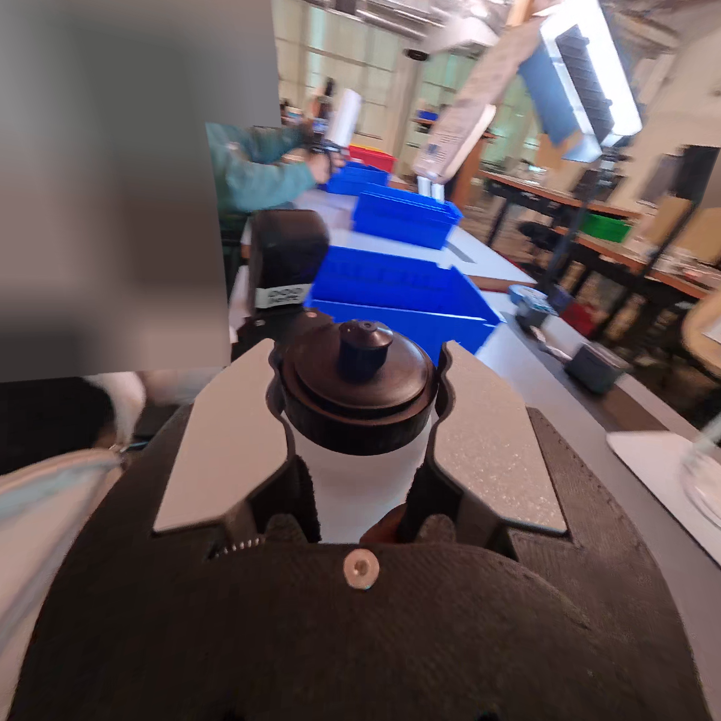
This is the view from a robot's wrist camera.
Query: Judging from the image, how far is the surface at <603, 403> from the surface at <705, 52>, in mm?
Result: 6037 millimetres
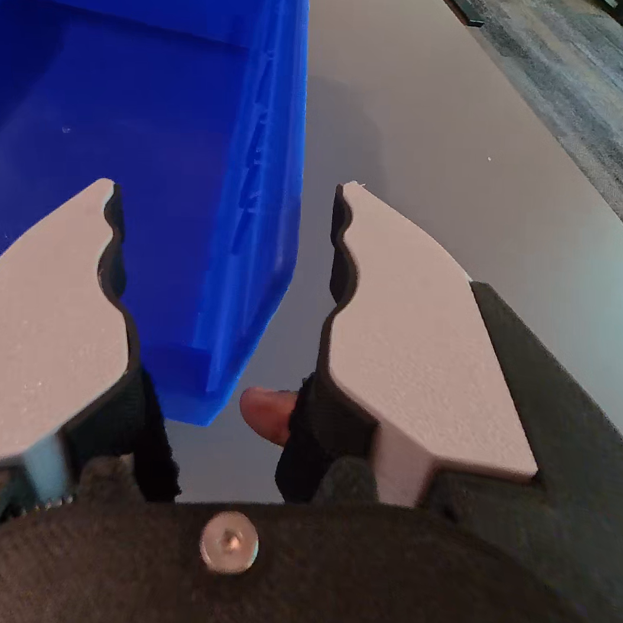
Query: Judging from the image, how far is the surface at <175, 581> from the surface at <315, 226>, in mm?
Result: 223 millimetres
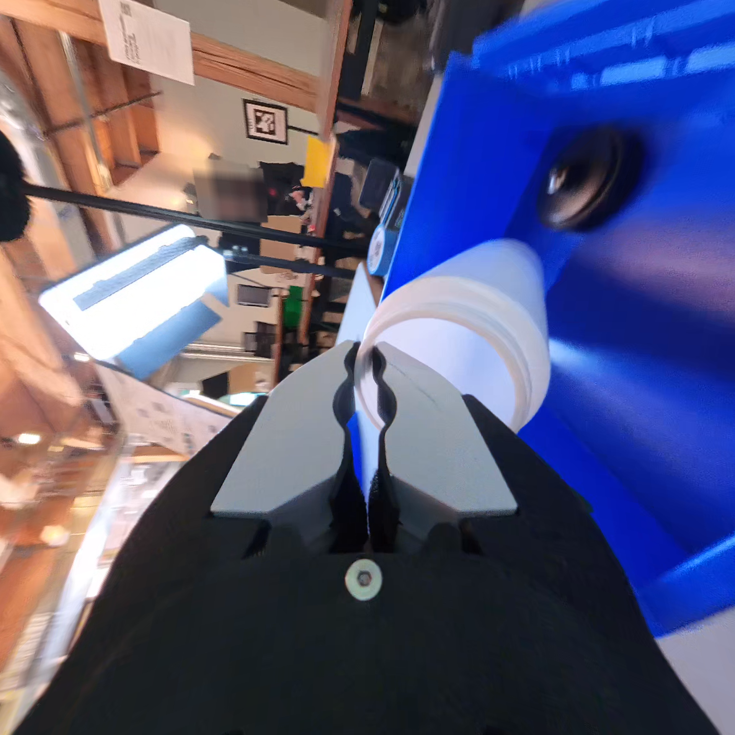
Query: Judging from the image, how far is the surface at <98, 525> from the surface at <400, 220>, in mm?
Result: 4997 millimetres
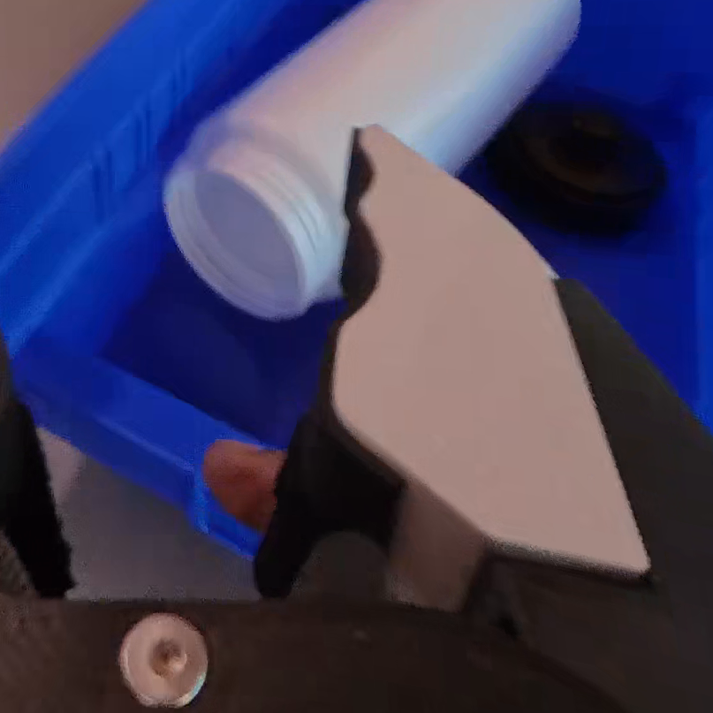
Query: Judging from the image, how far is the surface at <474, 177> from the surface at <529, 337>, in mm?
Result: 244 millimetres
